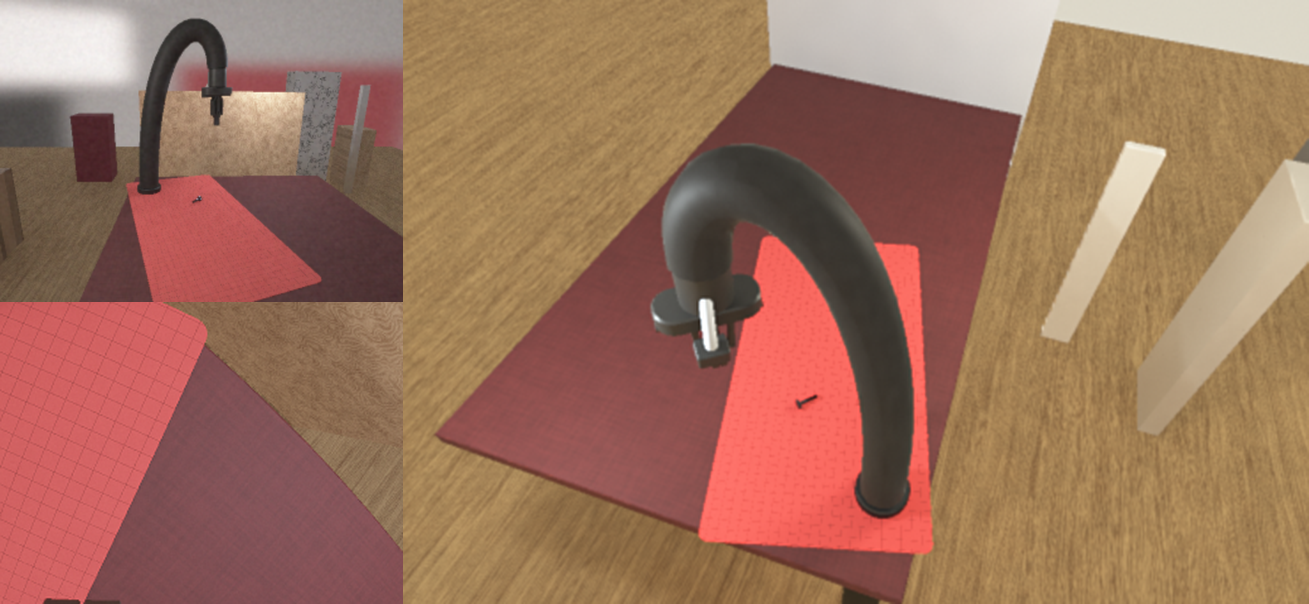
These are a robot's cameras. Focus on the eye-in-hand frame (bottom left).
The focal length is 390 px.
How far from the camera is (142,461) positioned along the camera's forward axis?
344 mm

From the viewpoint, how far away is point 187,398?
0.35 metres

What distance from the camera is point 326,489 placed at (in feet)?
1.27

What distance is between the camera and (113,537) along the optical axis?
34.8 centimetres

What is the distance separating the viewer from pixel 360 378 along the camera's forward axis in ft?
2.35

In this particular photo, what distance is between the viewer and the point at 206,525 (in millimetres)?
366

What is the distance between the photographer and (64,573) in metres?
0.34

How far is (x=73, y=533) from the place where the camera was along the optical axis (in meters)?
0.34

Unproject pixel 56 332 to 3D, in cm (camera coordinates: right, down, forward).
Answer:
(-12.2, -10.6, 31.2)

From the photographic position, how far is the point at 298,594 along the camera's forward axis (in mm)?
401
